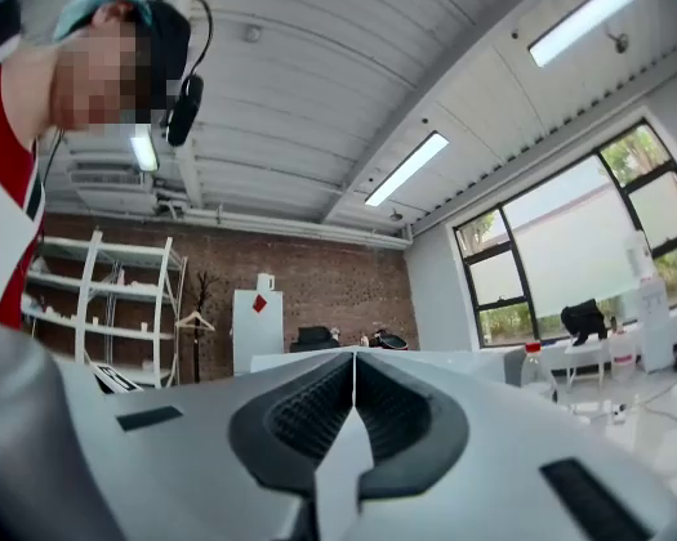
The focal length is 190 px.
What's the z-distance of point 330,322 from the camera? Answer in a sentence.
The depth is 2.83 m.
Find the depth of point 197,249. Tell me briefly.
2.35 m.
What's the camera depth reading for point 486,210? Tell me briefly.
About 2.49 m.
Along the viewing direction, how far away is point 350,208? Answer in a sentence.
It's 2.91 m away.
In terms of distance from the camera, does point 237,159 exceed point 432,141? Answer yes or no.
Yes.
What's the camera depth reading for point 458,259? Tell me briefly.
Roughly 2.85 m from the viewpoint.
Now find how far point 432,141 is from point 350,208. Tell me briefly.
Looks like 1.68 m.
